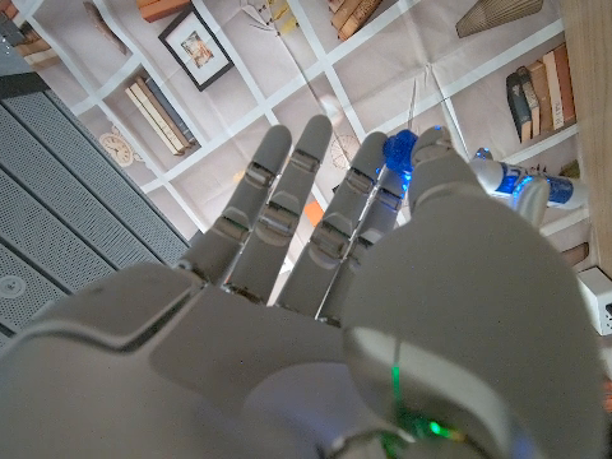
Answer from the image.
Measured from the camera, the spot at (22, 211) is 107 cm away.
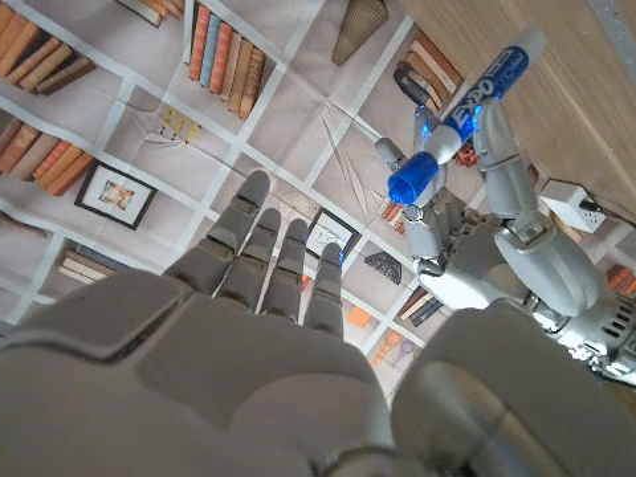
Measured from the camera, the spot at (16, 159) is 48 cm away.
